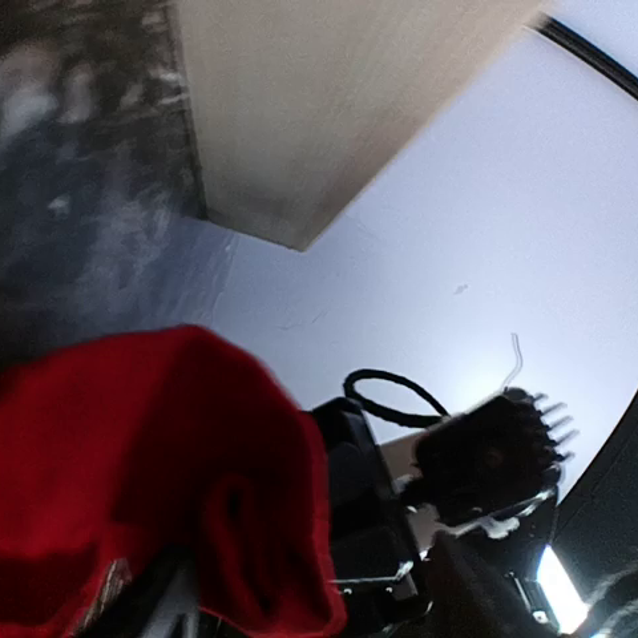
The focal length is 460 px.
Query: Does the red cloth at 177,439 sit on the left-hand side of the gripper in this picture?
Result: Yes.
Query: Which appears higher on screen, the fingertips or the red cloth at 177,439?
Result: In the image, the red cloth at 177,439 appears higher than the fingertips.
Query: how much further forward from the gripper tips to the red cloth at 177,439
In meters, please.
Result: Something like 0.007 meters.
